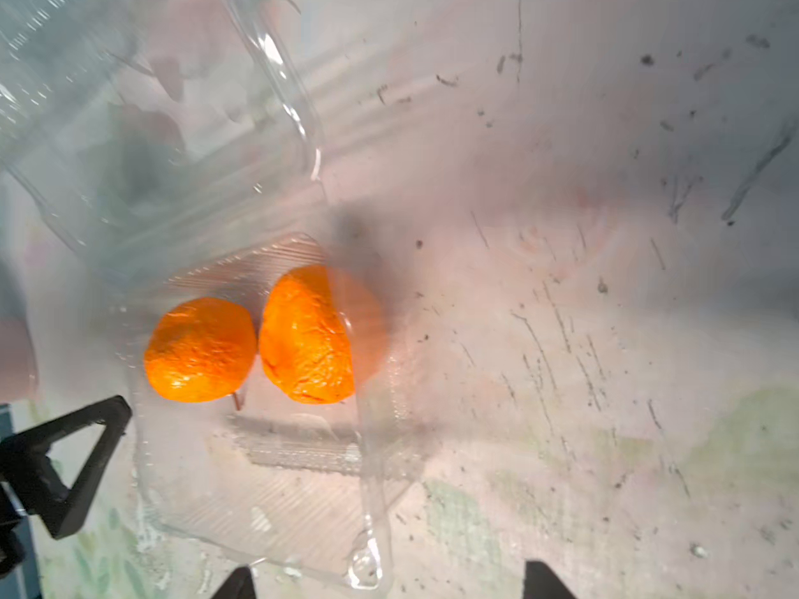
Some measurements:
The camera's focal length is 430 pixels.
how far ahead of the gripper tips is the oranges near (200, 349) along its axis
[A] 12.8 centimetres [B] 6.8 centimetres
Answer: A
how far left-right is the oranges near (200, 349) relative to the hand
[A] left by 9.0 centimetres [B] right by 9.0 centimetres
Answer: A
